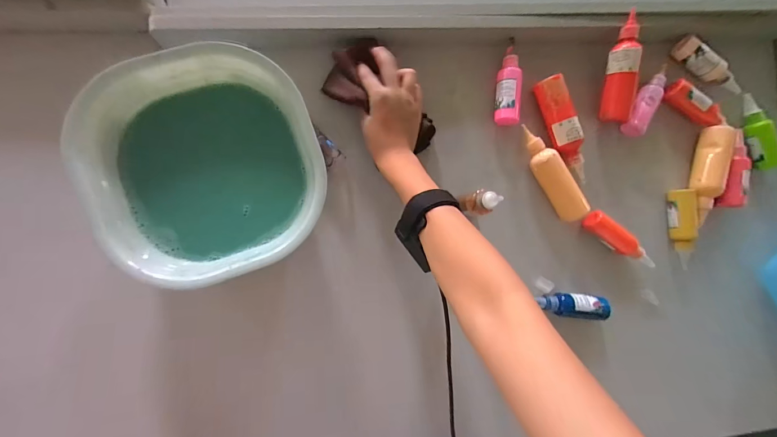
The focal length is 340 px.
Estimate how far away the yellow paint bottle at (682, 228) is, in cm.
49.0
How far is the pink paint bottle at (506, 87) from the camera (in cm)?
46.2
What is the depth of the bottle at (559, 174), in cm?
46.0
